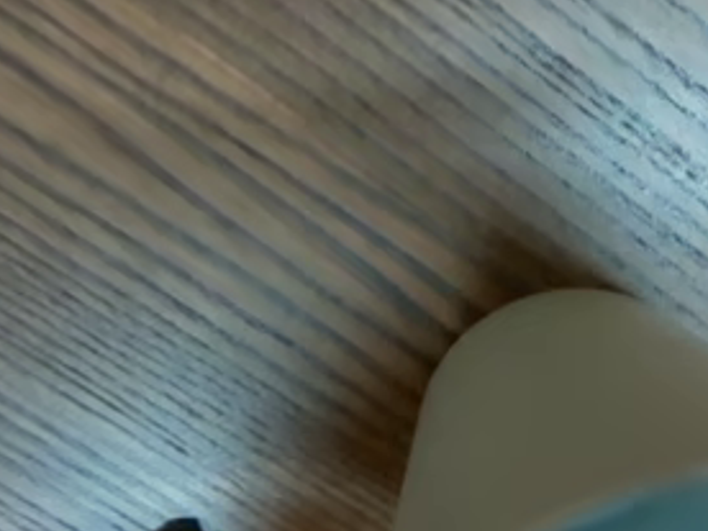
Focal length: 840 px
Distance of the spot at column 309, row 160 from the lens in mm?
Around 151 millimetres.

Distance of the spot at column 350, row 109 from the lens in mm?
Around 148 millimetres.

Checking: how far is the spot at column 309, row 160 from the spot at column 347, row 101 in mm?
Around 13 millimetres.

Range to the spot at column 686, row 522 in mm?
Around 157 millimetres.

What's the range from the camera to the spot at column 380, row 345 in mm?
Around 161 millimetres.

In this picture, how far from the camera is the spot at column 386, row 442 in mm?
Around 166 millimetres.

What's the z-distance of the spot at column 214, row 522 from the camera in mm?
Around 173 millimetres.

